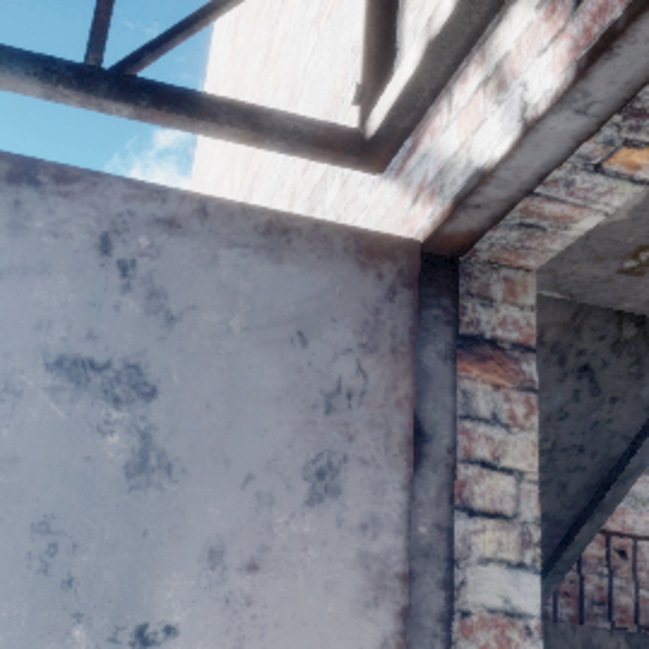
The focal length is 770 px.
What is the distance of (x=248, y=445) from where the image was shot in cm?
137

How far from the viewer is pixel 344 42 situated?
2.70m

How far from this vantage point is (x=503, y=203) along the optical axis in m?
1.52

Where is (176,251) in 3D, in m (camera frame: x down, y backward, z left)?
(-0.13, -1.47, 0.29)

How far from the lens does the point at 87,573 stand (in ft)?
3.93

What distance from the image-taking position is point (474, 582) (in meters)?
1.49

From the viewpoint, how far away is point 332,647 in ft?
4.22

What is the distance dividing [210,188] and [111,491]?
5.31m

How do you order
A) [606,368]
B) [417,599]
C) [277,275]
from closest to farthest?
1. [417,599]
2. [277,275]
3. [606,368]

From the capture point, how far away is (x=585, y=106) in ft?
4.18

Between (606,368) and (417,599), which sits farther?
(606,368)

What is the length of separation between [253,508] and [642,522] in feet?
27.1

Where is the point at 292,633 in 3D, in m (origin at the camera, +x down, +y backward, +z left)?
(0.53, -1.27, 0.06)

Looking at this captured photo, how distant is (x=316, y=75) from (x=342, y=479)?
81.2 inches

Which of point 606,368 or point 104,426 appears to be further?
point 606,368

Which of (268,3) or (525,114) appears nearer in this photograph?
(525,114)

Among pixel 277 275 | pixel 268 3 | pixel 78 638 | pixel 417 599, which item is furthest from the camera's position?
pixel 268 3

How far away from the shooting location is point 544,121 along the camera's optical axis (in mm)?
1307

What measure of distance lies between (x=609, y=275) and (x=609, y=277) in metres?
0.03

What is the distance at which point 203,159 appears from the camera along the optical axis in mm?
7582

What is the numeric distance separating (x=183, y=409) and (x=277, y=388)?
0.60ft

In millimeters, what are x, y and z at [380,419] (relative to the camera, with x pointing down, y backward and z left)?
(187, -1475, -99)

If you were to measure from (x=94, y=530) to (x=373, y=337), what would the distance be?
648 mm
